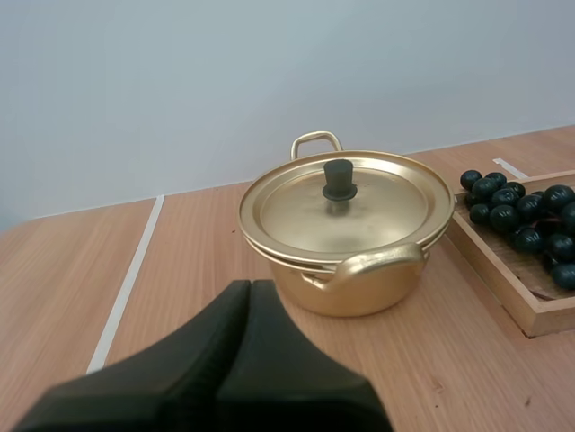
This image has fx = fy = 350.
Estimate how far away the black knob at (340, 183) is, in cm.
26.7
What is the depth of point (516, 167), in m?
0.427
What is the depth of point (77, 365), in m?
0.269
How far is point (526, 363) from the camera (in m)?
0.224
